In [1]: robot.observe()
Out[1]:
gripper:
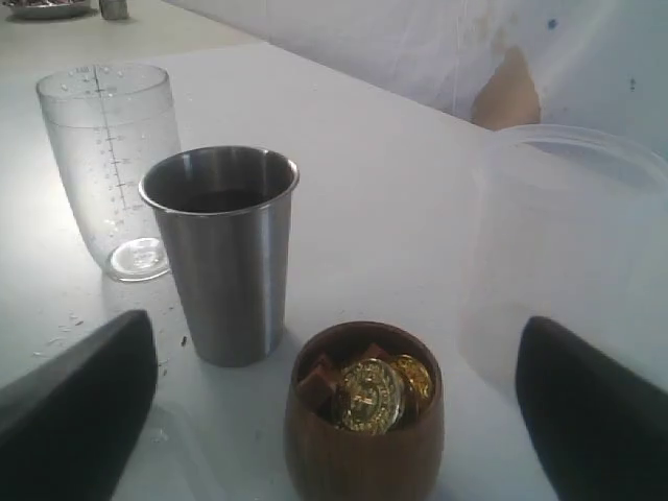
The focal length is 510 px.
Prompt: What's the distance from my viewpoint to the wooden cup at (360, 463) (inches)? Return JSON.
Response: {"answer_in": 7.9}

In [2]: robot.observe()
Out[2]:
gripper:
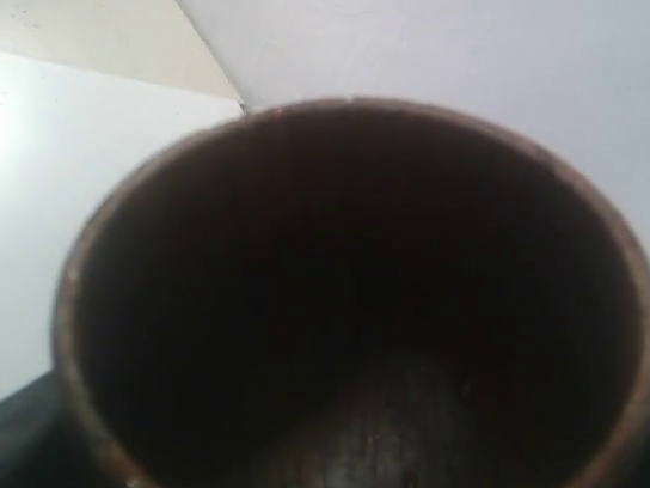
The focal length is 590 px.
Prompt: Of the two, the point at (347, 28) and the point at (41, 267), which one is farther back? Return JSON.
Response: {"answer": "point at (347, 28)"}

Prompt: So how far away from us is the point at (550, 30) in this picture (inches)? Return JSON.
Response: {"answer_in": 21.2}

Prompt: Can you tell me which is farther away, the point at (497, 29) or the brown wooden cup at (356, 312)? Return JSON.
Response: {"answer": "point at (497, 29)"}

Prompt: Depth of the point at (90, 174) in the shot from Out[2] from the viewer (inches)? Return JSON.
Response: {"answer_in": 24.9}

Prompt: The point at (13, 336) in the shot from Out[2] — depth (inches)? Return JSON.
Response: {"answer_in": 17.5}

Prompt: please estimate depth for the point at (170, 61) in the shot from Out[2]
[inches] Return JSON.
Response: {"answer_in": 37.7}

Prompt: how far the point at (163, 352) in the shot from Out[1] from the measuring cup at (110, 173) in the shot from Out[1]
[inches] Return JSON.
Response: {"answer_in": 5.1}

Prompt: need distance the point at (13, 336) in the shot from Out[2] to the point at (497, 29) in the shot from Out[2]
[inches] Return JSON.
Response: {"answer_in": 20.1}

